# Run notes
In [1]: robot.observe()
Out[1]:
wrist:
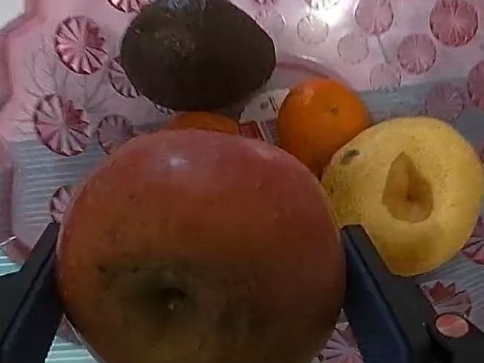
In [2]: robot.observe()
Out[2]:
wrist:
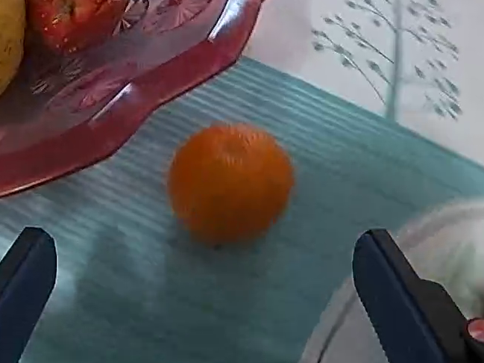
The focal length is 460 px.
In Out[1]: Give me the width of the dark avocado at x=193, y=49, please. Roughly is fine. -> 7 cm
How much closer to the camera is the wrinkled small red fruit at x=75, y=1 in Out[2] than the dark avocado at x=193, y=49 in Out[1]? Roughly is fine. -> 6 cm
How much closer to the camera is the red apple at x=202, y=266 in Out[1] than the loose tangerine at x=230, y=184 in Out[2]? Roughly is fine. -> 6 cm
